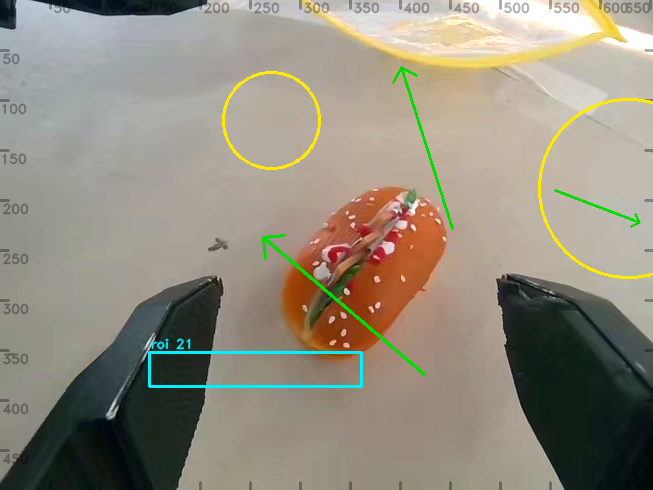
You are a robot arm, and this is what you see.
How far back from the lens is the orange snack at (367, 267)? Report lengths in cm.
13.6 cm

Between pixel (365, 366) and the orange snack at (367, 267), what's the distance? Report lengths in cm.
3.6 cm

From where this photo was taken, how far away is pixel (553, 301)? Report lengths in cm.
7.6 cm

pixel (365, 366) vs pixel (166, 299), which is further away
pixel (365, 366)

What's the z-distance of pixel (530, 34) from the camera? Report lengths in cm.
29.1 cm

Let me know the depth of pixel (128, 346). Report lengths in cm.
6.5 cm

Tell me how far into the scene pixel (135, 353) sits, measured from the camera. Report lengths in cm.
6.3 cm

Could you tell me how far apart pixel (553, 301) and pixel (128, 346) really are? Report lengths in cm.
7.7 cm

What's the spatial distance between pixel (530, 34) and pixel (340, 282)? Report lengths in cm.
27.4 cm

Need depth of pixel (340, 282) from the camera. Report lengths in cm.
13.4 cm

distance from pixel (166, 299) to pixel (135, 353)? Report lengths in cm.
1.6 cm

